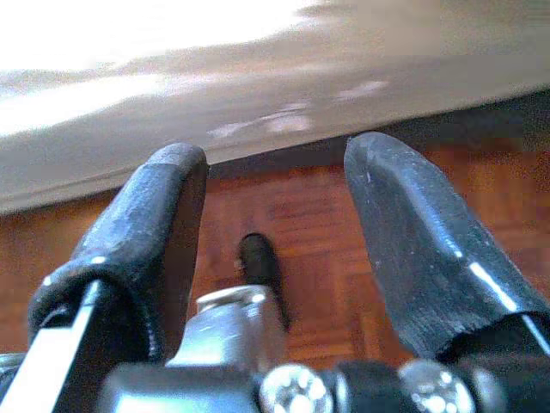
Which one's nearer, the surface at (311, 185) or the surface at (377, 260)? Answer in JSON. Answer: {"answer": "surface at (377, 260)"}
Which is nearer in depth, the surface at (406, 20) or the surface at (428, 276)? Answer in JSON. Answer: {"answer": "surface at (428, 276)"}
which is nearer, the surface at (359, 323) or the surface at (58, 13)
Answer in JSON. Answer: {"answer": "surface at (58, 13)"}
If you measured straight from the surface at (58, 13) to the surface at (406, 20) with a ruler, what would you get, in mm? Answer in JSON. Answer: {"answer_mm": 241}
depth of the surface at (449, 194)
Give it in mm. Answer in JSON. Answer: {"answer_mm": 63}
Measure how far the surface at (377, 260) and the surface at (311, 185) are from each other. Give it in mm. Answer in JSON. Answer: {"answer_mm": 578}
Between the surface at (428, 276) and the surface at (359, 323), how far is it, in mm? Answer in JSON. Answer: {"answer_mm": 649}
